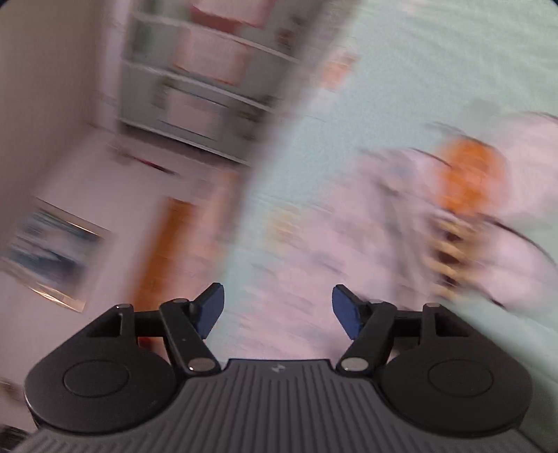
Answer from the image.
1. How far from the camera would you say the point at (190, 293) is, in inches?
About 47.8 inches
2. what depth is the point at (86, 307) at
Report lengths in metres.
About 1.426 metres
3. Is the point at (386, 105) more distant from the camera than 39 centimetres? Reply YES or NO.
NO
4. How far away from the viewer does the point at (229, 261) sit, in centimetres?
About 92.1 centimetres
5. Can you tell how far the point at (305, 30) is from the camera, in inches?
About 66.3 inches
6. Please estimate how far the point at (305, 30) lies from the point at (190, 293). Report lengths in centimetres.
About 211.2 centimetres
